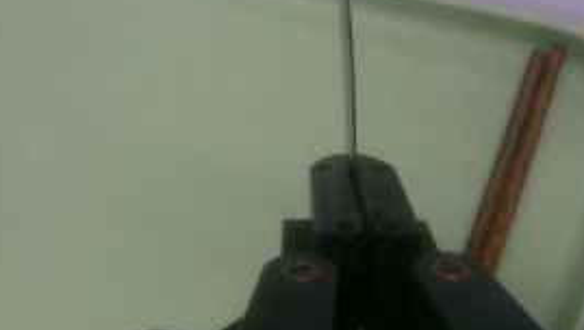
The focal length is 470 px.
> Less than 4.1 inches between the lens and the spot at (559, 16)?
no
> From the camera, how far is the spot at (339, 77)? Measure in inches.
6.6 inches
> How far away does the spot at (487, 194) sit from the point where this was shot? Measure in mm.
147 millimeters
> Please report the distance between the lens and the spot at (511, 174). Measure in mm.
144 millimeters
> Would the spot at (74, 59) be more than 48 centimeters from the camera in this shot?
no
